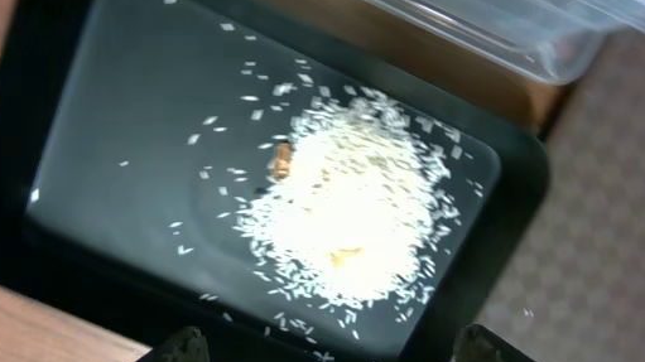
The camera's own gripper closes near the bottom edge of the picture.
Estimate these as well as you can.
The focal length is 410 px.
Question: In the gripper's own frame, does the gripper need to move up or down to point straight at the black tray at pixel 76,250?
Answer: down

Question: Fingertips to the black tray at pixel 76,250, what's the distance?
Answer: 21.8 cm

